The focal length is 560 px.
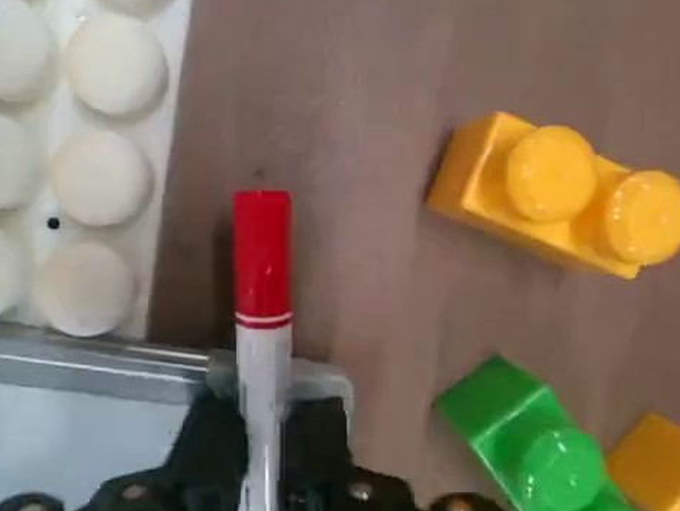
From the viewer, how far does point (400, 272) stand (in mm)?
206

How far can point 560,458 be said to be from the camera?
16.3 cm

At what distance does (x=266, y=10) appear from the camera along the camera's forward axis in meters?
0.19

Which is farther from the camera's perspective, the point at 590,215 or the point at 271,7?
the point at 271,7

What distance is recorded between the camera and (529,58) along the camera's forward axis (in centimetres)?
20.7

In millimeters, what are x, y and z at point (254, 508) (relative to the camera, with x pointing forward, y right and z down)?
(135, -21, 61)

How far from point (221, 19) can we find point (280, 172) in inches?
2.16

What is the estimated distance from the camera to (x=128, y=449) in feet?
0.55

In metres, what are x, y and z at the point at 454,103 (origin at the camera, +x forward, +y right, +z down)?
(0.204, 0.041, -0.054)

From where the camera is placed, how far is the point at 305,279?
20.0 centimetres

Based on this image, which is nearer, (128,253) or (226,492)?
(226,492)

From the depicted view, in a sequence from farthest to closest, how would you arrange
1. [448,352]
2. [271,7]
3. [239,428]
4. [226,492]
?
1. [448,352]
2. [271,7]
3. [239,428]
4. [226,492]

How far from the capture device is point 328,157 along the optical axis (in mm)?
197

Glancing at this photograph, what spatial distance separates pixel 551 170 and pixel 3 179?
0.486 ft

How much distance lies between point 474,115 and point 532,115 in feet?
0.07

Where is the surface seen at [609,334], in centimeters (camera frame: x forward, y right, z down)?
(22.2, 10.3, 3.0)

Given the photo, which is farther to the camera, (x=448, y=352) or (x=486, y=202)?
(x=448, y=352)

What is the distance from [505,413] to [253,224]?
101mm

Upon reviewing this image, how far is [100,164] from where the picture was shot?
14.8 centimetres

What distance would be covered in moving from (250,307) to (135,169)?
0.05 meters

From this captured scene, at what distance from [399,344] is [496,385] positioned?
3.6 centimetres

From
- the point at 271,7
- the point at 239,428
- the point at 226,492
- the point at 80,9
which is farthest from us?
the point at 271,7

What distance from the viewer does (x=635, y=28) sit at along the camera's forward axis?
8.37 inches
